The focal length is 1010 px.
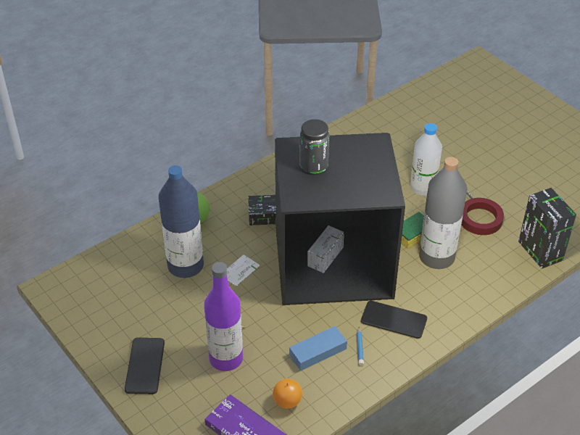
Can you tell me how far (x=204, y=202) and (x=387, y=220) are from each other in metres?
0.461

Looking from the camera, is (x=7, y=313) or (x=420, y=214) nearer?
(x=420, y=214)

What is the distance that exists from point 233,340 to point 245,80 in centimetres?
215.0

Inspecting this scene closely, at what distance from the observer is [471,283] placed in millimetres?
2397

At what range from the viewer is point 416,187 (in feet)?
8.520

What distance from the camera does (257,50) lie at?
4283 millimetres

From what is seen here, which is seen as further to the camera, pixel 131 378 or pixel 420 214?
pixel 420 214

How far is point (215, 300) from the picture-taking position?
6.809 feet

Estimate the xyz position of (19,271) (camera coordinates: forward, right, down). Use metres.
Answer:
(3.412, -0.912, 0.182)

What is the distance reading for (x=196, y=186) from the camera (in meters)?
3.701

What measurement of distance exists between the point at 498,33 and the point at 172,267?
247.0 cm

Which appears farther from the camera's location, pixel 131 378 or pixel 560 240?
pixel 560 240

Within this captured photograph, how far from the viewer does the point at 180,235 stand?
7.567 ft

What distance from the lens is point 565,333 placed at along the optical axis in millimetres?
3229

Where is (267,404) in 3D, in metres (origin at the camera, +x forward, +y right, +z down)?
(2.161, -0.049, 0.399)

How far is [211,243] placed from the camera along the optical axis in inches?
98.02

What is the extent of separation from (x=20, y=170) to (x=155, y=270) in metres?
1.531

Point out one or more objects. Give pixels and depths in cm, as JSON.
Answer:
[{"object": "phone", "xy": [394, 319], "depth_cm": 231.2}]
